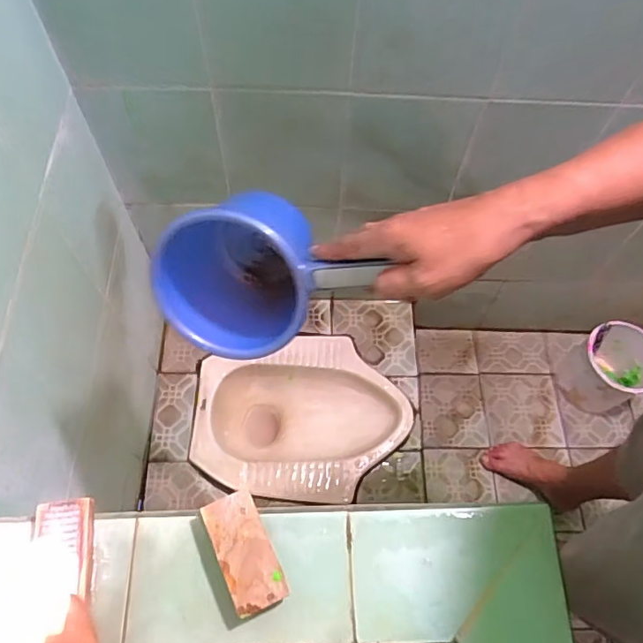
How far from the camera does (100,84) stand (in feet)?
2.62

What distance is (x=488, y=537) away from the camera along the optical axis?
501mm

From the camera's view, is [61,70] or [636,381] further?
[636,381]

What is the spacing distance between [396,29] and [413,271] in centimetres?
48.7

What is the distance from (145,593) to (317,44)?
0.70 m

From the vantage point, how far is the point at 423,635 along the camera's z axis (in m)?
0.46

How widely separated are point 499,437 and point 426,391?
22.2 centimetres

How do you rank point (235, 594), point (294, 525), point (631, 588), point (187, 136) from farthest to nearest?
point (187, 136) → point (631, 588) → point (294, 525) → point (235, 594)

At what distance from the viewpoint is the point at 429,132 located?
86.6 cm

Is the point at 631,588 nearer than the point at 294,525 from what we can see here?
No

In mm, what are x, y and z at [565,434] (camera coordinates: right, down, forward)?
(654, 302, 1382)

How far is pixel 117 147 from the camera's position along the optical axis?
36.24 inches

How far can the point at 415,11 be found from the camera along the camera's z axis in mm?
688

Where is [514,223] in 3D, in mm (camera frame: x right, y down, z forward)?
(132, -67, 359)

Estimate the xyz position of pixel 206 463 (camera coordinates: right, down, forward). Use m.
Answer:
(-0.247, 0.306, 1.121)

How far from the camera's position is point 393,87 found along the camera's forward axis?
781mm

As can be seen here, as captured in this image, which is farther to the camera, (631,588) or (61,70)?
(61,70)

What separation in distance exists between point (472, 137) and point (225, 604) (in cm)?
74.4

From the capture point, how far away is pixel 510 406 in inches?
55.29

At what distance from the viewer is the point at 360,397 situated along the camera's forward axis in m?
1.26

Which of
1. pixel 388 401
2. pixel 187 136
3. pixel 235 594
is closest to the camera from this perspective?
pixel 235 594

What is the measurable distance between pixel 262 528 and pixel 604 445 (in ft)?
3.92

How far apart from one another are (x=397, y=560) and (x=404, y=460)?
681 mm
